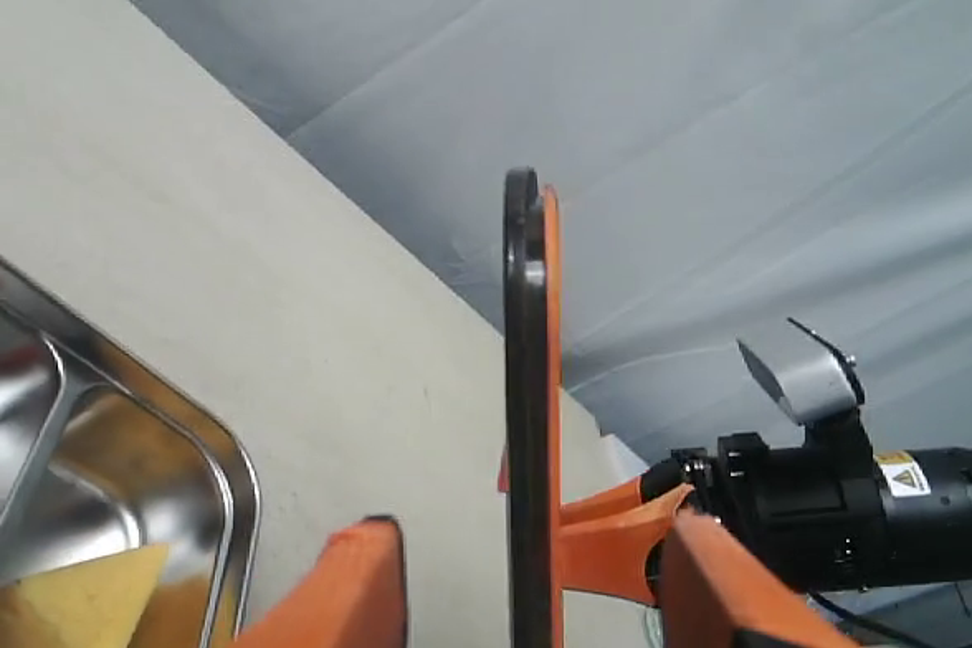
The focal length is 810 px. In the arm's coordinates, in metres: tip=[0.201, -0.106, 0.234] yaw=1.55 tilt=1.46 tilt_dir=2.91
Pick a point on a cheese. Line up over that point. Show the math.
Cheese: pixel (68, 619)
Going straight down, the gripper lands: left of the image
Error right in the image ≈ 0.049 m
Error up in the image ≈ 0.108 m
Image right, in the arm's axes = (cos(yaw), sin(yaw)) = (cos(1.55), sin(1.55)) = (0.021, 1.000)
Image up, in the arm's axes = (-sin(yaw), cos(yaw)) = (-1.000, 0.021)
Move = error right × image right + error up × image up = 0.049 × (0.021, 1.000) + 0.108 × (-1.000, 0.021) = (-0.107, 0.051) m
New position = tip + move = (0.201, -0.106) + (-0.107, 0.051) = (0.094, -0.055) m
Length of the move = √((-0.107)² + 0.051²) = 0.119 m
Already lined up (within 0.02 m)? 0.119 ≥ 0.02, so no
